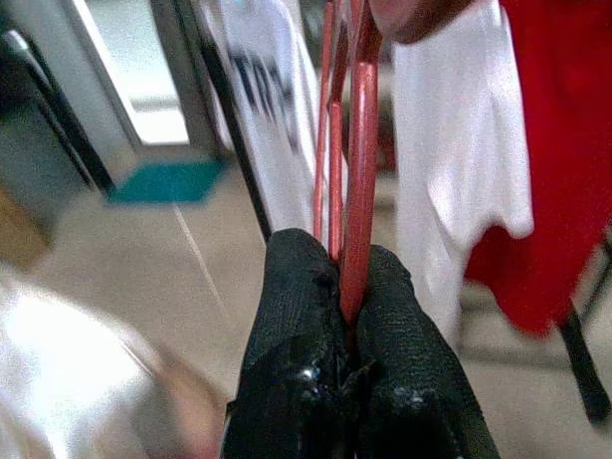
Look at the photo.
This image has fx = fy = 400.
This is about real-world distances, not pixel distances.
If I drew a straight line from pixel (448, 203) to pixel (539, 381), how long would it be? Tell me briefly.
I'd say 57 cm.
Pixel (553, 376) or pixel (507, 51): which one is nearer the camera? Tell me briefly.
That's pixel (507, 51).
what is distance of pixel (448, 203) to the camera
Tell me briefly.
Somewhere near 56 cm.
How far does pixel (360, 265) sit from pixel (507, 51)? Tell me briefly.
~46 cm
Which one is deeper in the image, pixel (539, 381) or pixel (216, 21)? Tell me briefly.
Looks like pixel (539, 381).
